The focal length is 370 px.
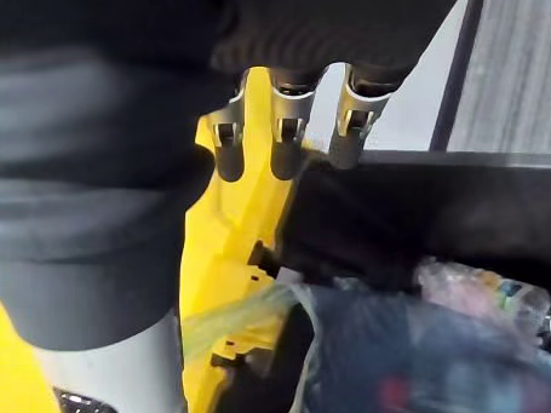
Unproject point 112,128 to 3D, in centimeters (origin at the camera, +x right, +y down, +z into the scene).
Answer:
(-2.0, -0.9, 4.3)

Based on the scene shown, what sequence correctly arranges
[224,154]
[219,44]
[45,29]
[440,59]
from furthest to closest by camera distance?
[440,59] > [224,154] > [219,44] > [45,29]

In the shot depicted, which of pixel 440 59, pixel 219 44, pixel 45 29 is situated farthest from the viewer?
pixel 440 59

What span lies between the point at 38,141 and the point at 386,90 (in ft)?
0.384

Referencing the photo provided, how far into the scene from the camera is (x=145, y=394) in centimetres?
5.6

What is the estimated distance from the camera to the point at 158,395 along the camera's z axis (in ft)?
0.188

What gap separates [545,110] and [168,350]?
0.780 m

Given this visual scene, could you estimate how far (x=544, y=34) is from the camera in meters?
0.714

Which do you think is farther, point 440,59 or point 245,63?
point 440,59

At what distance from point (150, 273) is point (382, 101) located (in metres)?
0.119

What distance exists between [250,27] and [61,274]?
0.046 meters

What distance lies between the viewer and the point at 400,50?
0.293 feet

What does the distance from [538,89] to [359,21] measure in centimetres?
76.5

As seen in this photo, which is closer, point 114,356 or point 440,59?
point 114,356

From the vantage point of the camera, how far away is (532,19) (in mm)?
739

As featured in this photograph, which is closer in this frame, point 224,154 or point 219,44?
point 219,44

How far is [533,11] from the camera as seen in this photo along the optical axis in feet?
2.437

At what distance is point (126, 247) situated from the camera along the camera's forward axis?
0.158 feet

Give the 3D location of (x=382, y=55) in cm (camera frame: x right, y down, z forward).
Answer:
(2.3, -3.3, 8.8)

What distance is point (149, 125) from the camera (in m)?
0.047

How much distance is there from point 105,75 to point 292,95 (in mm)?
111

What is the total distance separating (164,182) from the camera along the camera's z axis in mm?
52

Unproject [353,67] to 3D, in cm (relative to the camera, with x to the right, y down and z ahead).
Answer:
(2.2, -4.0, 11.4)
